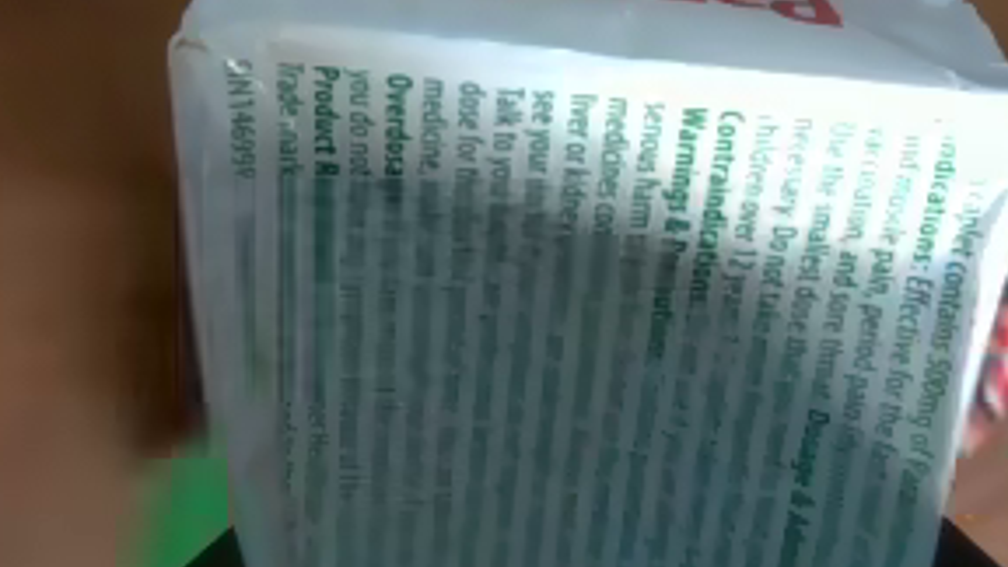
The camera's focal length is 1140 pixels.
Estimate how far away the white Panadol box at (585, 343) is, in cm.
7.2
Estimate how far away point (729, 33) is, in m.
0.070
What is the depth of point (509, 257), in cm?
7.0
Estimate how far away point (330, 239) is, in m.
0.070
